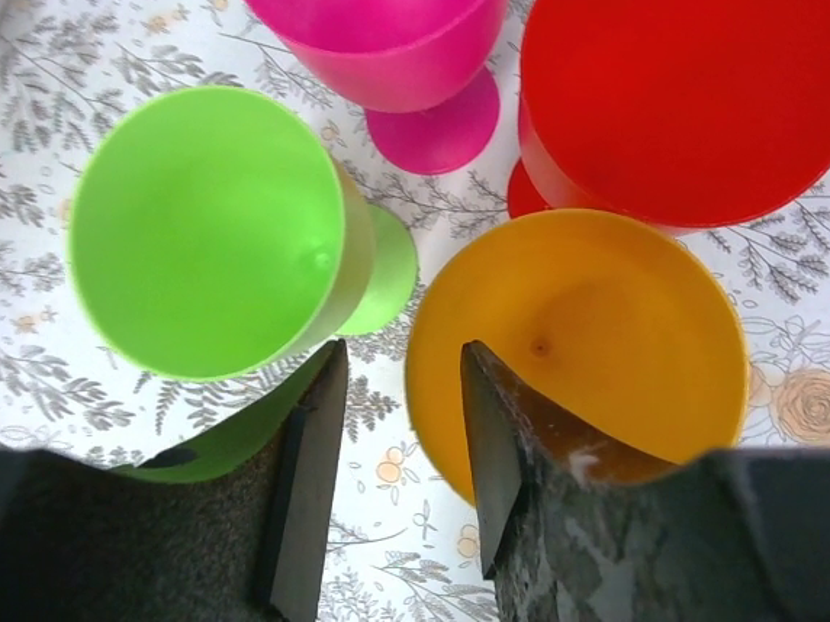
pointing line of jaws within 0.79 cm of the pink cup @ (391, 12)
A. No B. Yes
A
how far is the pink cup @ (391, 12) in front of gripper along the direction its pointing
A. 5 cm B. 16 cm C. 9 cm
B
